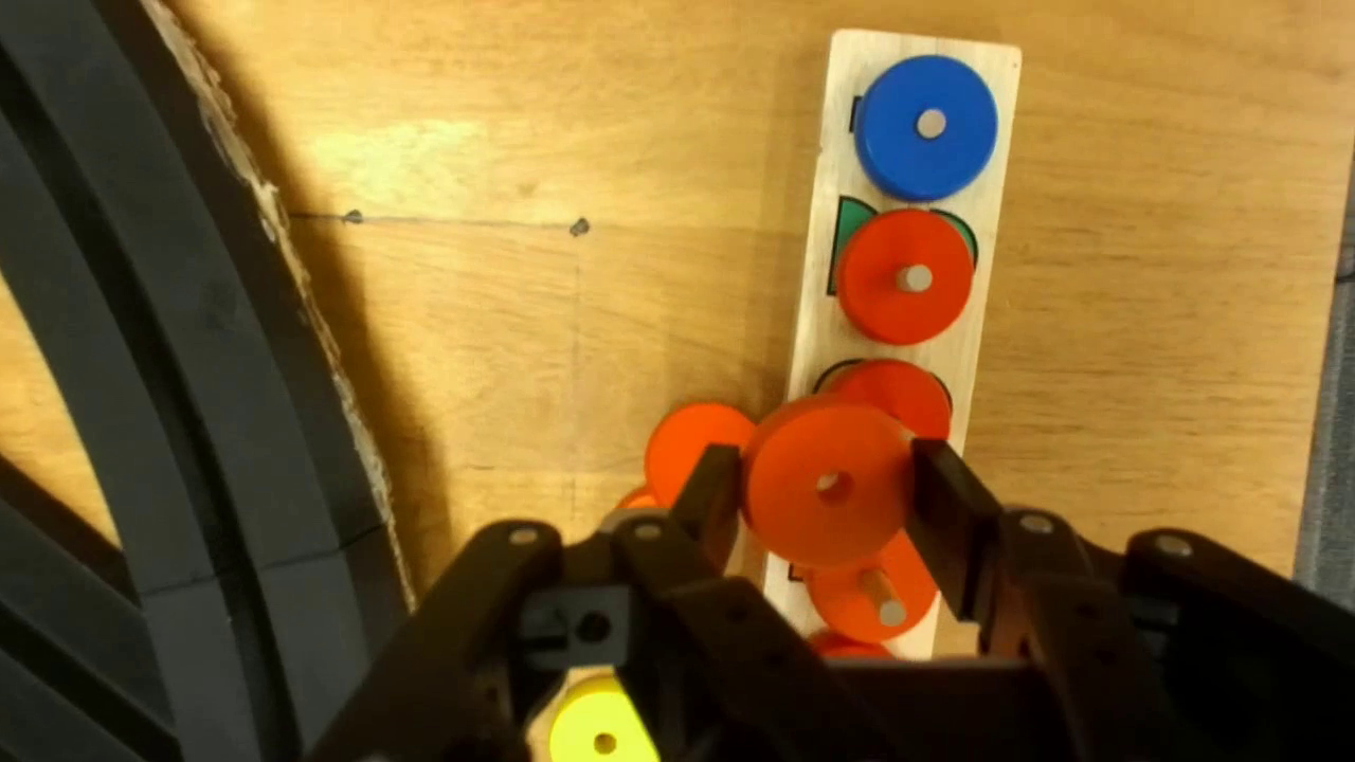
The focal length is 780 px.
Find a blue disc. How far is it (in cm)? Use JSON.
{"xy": [921, 168], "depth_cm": 20.8}
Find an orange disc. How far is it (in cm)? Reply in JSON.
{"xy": [827, 504], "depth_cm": 15.8}
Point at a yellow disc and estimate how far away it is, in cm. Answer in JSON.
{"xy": [604, 729], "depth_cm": 24.2}
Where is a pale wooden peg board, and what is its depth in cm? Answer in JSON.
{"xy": [820, 340], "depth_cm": 22.5}
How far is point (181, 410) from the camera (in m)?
0.201
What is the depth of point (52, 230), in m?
0.197
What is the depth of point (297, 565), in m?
0.195
